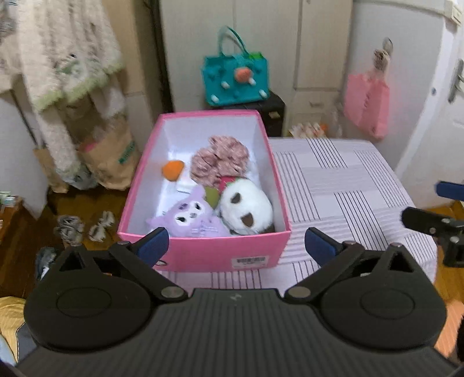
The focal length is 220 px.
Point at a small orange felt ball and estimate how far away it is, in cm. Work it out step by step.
Location: (173, 169)
Edge pixels: (166, 179), (177, 160)
Size in pixels = sqrt((177 - 166)^2 + (179 - 160)^2) = 22 px
Real size ≈ 4.6 cm
Depth = focal length * real size / size in pixels = 220 * 4.6 / 22 = 46.0 cm
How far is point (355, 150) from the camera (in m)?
0.530
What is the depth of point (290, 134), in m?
1.399
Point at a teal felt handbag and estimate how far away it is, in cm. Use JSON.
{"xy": [235, 79], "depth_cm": 89.2}
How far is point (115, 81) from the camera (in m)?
0.986
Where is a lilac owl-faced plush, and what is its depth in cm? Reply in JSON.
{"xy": [191, 217], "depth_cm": 31.6}
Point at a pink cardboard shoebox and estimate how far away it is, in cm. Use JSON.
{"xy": [203, 255], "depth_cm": 25.9}
